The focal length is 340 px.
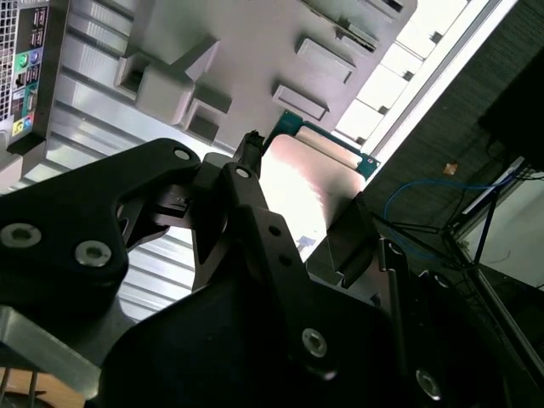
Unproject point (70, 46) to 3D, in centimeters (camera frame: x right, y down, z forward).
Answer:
(-18.7, -14.5, 31.1)

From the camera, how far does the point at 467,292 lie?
1625mm

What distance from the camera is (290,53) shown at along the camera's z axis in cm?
31.3

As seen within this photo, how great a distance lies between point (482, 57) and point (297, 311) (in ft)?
4.26

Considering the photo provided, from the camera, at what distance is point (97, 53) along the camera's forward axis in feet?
1.04

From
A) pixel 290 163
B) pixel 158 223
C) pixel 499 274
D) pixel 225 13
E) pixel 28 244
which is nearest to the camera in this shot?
pixel 28 244

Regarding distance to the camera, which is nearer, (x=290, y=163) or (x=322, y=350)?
(x=322, y=350)

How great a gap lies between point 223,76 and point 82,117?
0.16 m

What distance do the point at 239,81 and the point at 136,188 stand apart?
10.47 inches

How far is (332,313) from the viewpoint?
8.4 centimetres

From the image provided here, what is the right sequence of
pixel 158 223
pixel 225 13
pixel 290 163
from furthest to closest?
pixel 225 13 > pixel 290 163 > pixel 158 223

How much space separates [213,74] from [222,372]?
30.9cm

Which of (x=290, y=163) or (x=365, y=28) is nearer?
(x=290, y=163)

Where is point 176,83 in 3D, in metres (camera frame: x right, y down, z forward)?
(-0.055, -0.069, 0.197)

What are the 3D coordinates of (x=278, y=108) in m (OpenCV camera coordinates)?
(0.008, -0.094, 0.342)

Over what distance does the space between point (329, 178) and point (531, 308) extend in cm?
196.6

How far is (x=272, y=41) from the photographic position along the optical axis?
307 mm

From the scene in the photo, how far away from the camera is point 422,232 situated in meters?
1.39

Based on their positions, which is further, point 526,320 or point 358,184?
point 526,320

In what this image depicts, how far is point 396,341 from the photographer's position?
79 millimetres

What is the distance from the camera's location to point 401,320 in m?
0.09

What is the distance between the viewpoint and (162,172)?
97 mm

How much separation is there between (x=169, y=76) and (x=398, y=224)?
54.45 inches
